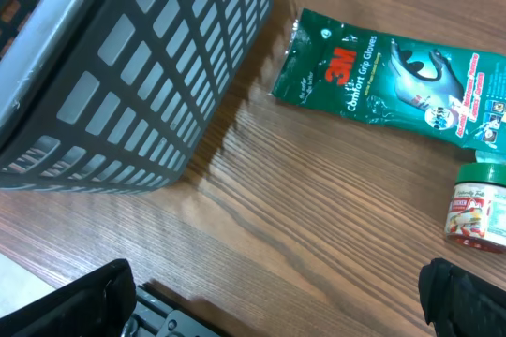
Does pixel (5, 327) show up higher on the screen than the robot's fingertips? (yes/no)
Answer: No
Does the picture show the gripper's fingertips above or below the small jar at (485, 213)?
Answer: Below
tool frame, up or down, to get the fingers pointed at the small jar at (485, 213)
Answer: down
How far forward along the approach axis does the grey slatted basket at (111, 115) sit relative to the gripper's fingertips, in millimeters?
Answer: 109
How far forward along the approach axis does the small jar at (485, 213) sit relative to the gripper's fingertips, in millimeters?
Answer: 184
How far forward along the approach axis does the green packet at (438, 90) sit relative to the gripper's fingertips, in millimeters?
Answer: 304
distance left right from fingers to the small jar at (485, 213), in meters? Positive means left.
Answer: -0.207
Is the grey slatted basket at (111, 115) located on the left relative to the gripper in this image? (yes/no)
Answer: Yes
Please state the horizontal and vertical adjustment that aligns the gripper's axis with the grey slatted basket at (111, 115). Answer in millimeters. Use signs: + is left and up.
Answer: [103, 21]
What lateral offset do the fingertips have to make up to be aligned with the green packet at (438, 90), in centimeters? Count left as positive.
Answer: -19.1
